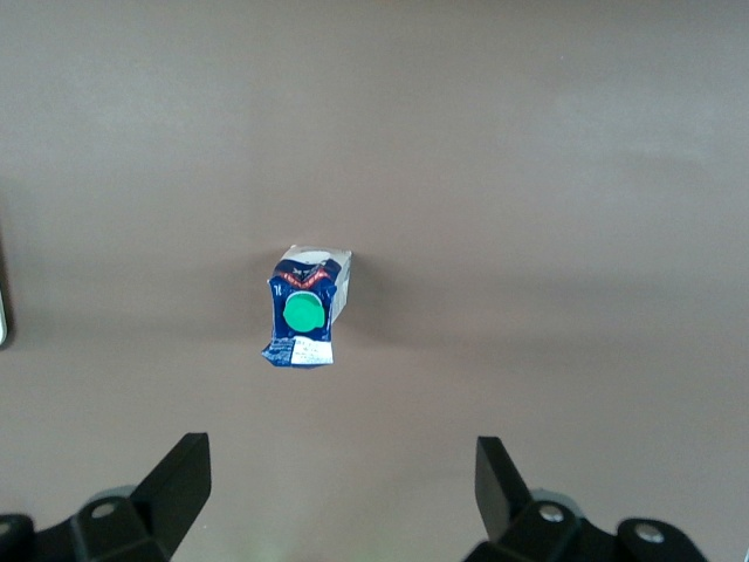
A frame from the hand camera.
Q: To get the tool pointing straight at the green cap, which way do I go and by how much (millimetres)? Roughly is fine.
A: left: 50 and up: 9
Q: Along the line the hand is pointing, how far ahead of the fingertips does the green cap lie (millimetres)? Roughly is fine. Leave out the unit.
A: 220
